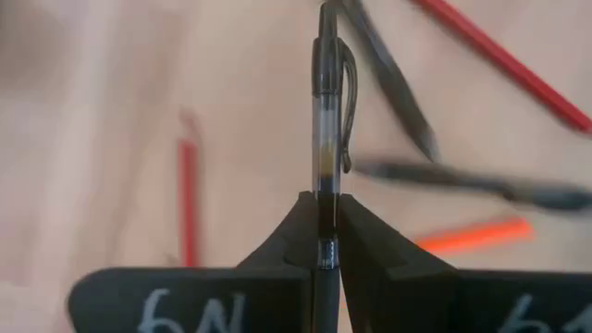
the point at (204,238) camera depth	16.8 cm
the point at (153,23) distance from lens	14.3 cm
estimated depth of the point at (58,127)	15.4 cm
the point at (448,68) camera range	14.7 cm
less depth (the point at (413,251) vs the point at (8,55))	the point at (413,251)
